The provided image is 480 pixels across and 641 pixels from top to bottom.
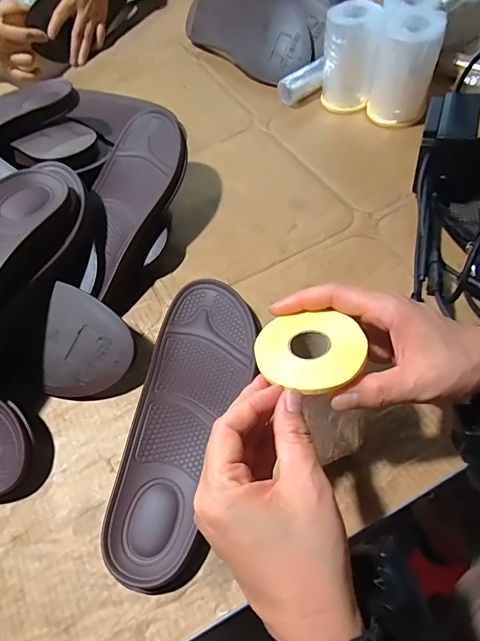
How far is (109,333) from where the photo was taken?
37.6 centimetres

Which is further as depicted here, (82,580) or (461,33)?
(461,33)

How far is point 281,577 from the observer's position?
0.192 meters

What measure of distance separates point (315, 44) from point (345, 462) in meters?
0.595

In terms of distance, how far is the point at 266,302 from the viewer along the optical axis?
427 mm

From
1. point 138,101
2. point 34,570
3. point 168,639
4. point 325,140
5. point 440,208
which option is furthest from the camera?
point 138,101

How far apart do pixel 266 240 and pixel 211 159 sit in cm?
17.8

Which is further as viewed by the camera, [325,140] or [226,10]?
[226,10]

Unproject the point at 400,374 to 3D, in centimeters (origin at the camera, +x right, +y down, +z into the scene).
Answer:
(10.0, 3.4, 26.1)

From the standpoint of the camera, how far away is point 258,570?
19.5cm

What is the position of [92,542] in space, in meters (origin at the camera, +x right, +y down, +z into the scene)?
(-0.119, 0.179, 0.323)

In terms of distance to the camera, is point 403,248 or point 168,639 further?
point 403,248

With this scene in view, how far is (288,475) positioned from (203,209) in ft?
1.240

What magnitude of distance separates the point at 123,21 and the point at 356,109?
0.587 metres

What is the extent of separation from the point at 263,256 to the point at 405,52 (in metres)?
0.271

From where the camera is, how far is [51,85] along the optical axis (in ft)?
1.830

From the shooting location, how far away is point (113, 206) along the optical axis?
0.461 meters

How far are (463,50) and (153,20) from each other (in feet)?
1.797

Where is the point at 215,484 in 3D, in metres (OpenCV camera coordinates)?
(-0.013, 0.084, 0.209)

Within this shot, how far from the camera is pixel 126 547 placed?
11.86 inches

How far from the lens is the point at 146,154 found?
0.485m

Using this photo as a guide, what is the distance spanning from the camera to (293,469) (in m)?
0.220

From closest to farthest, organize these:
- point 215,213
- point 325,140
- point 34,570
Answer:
point 34,570 → point 215,213 → point 325,140
